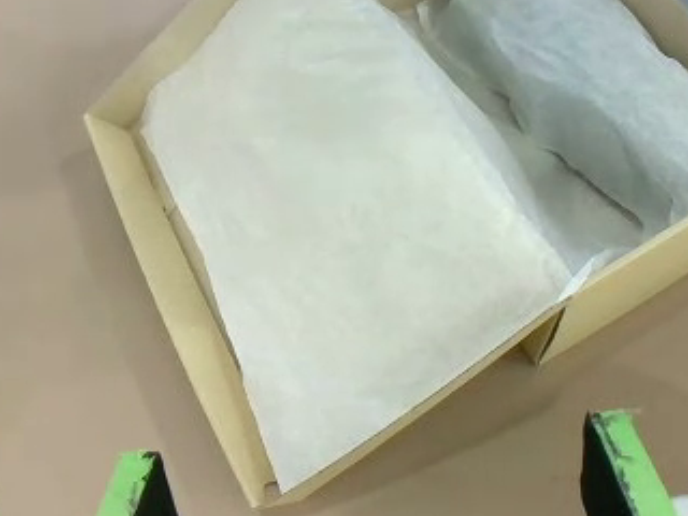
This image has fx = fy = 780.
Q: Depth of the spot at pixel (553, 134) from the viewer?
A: approximately 53.5 cm
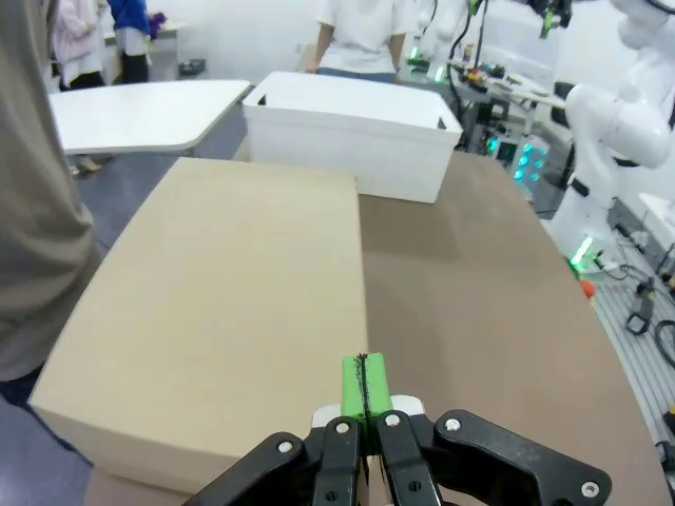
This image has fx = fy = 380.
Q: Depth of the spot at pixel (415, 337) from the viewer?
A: approximately 42.2 cm
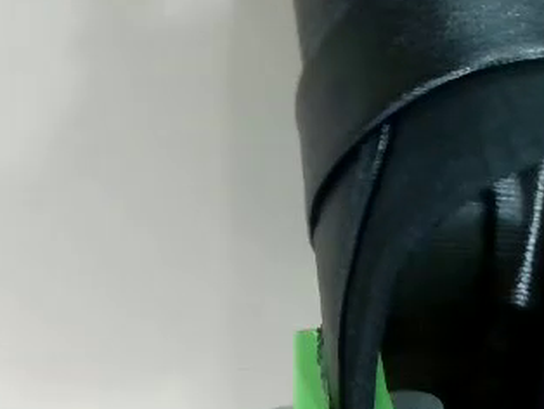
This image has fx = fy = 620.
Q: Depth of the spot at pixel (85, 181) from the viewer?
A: approximately 21.3 cm
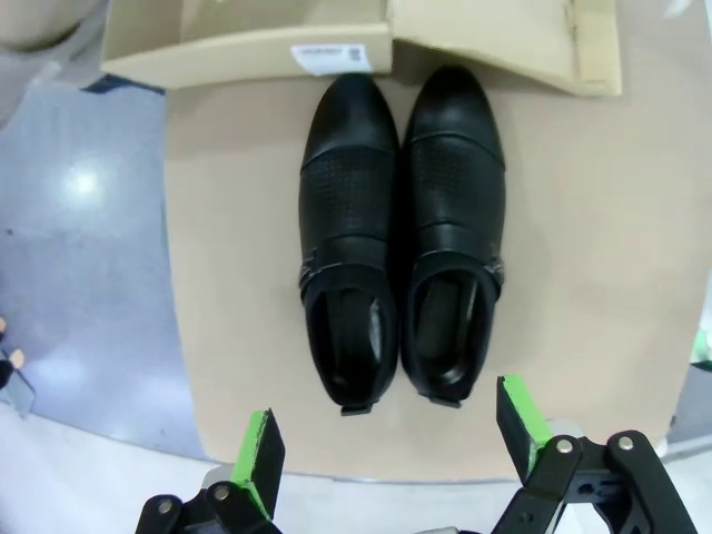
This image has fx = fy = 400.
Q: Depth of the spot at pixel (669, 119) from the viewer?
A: approximately 30.4 cm
